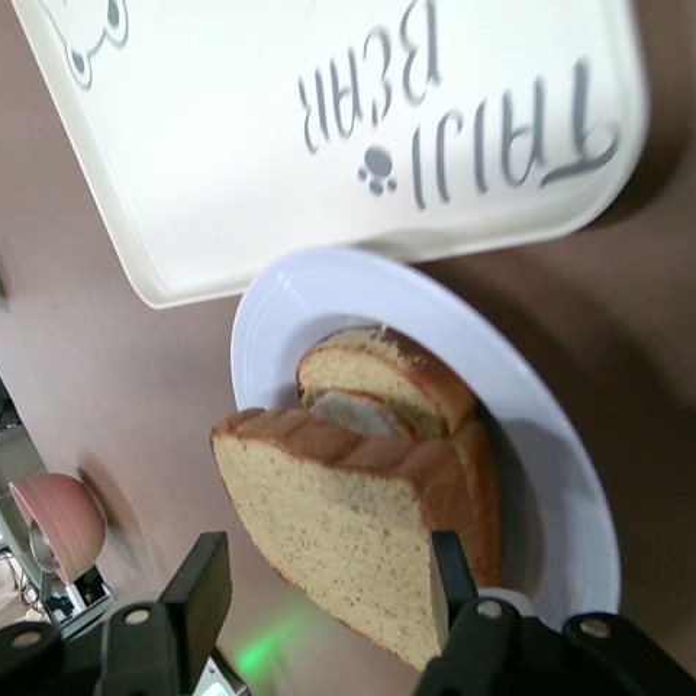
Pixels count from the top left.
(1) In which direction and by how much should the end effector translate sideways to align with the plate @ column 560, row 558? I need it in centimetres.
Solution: Right by 8.1 cm.
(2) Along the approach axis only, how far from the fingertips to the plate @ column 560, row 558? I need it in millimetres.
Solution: 33 mm.
